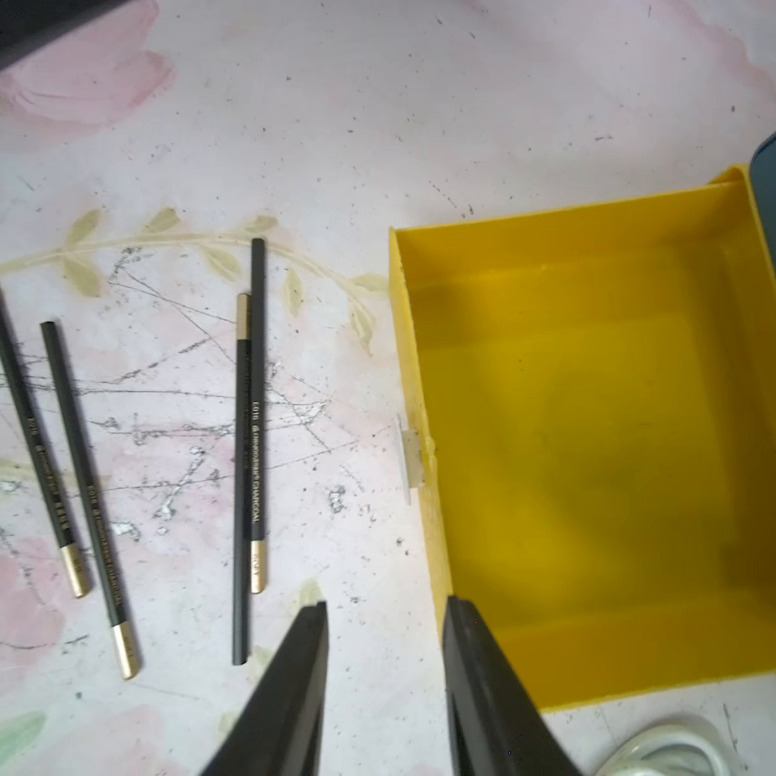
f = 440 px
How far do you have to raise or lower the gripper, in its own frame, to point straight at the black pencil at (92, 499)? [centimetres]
down by 6.3
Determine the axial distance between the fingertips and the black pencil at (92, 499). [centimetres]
11.0
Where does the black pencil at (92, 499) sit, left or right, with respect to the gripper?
left
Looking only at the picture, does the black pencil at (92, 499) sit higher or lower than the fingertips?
higher
